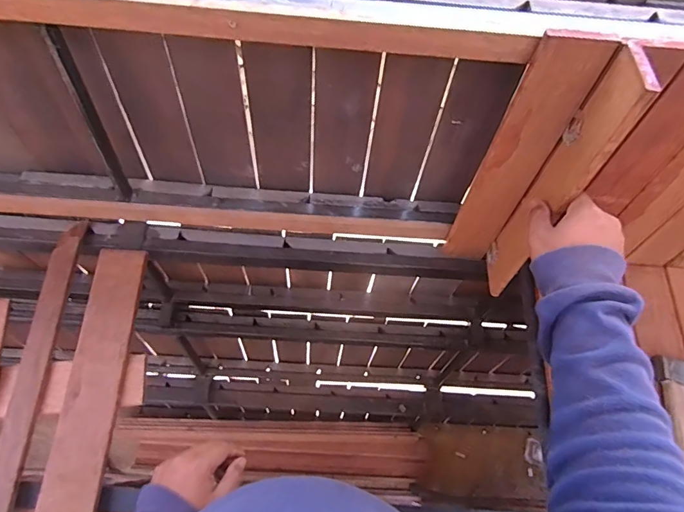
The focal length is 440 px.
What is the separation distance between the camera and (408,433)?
1.254m

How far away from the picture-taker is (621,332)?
39.5 centimetres

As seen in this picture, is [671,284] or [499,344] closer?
[671,284]

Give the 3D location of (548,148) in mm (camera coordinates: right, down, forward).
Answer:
(227, -116, 501)

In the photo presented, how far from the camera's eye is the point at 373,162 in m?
0.613

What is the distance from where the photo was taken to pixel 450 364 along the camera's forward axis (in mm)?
996

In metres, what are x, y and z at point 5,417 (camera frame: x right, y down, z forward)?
(-0.411, 0.197, 0.504)

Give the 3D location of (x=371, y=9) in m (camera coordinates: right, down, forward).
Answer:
(0.025, -0.220, 0.413)

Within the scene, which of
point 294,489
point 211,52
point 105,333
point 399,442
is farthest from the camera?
point 399,442

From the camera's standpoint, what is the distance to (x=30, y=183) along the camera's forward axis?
62.7cm

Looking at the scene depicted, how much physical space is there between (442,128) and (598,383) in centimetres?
34.4

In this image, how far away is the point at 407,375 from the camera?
1.098 m

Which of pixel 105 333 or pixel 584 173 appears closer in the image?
pixel 584 173

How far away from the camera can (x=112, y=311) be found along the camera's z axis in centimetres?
56.9

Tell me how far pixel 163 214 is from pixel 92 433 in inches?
12.28

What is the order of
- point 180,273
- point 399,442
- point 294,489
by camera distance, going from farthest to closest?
point 399,442, point 180,273, point 294,489

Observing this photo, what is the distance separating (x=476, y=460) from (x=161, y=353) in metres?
0.981

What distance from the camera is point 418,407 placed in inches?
44.14

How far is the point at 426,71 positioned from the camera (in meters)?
0.509

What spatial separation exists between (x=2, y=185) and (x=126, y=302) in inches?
10.86

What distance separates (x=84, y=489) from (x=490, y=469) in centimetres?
117.2

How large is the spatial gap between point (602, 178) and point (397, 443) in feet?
3.198

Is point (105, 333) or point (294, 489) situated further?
point (105, 333)
